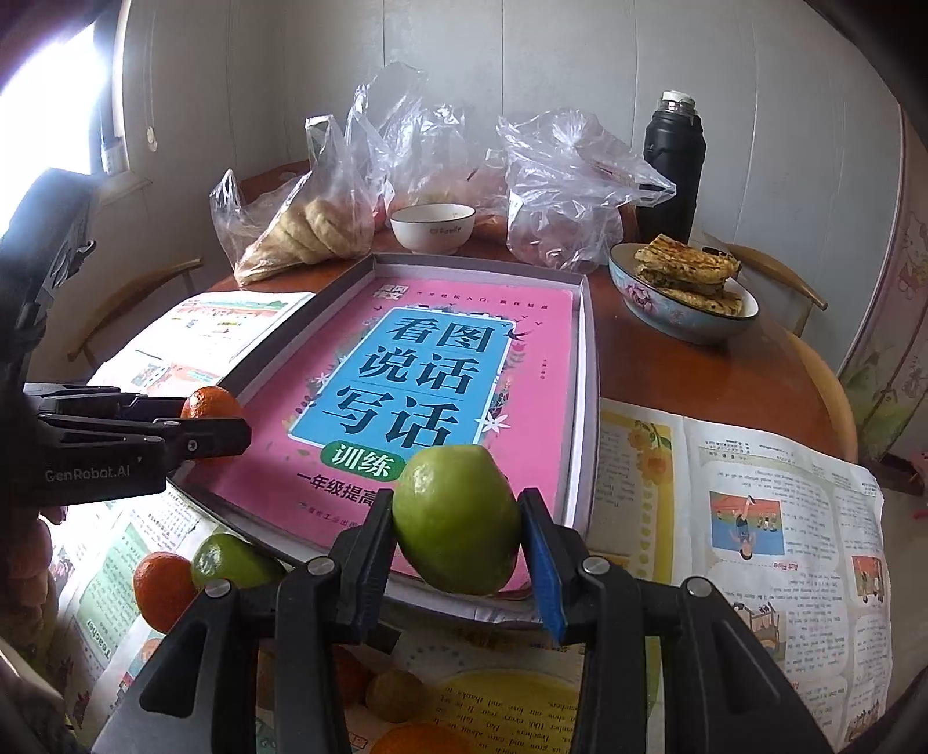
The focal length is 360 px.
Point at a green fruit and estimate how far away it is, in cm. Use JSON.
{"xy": [456, 511], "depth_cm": 9.6}
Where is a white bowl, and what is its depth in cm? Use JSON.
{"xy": [427, 228], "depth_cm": 39.2}
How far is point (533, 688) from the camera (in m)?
0.11
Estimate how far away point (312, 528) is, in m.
0.16
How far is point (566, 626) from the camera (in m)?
0.06
